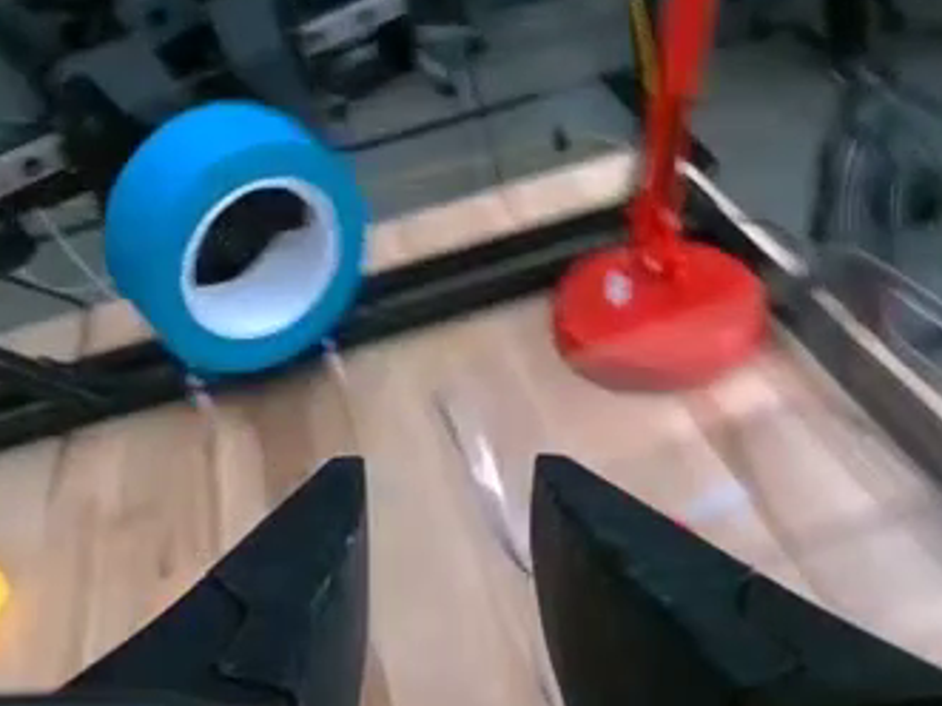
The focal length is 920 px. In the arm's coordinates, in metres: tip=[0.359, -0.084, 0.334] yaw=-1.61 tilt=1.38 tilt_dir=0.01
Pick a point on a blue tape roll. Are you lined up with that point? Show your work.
Blue tape roll: pixel (231, 149)
Going straight down, the gripper lands: below the picture
Error right in the picture ≈ -0.042 m
Error up in the picture ≈ 0.112 m
Picture right, in the arm's axes = (cos(yaw), sin(yaw)) = (cos(-1.61), sin(-1.61)) = (-0.039, -0.999)
Picture up, in the arm's axes = (-sin(yaw), cos(yaw)) = (0.999, -0.039)
Move = error right × picture right + error up × picture up = -0.042 × (-0.039, -0.999) + 0.112 × (0.999, -0.039) = (0.114, 0.038) m
New position = tip + move = (0.359, -0.084) + (0.114, 0.038) = (0.473, -0.046) m
Length of the move = √(0.114² + 0.038²) = 0.120 m
Lined up (within 0.02 m)? 0.120 ≥ 0.02, so no
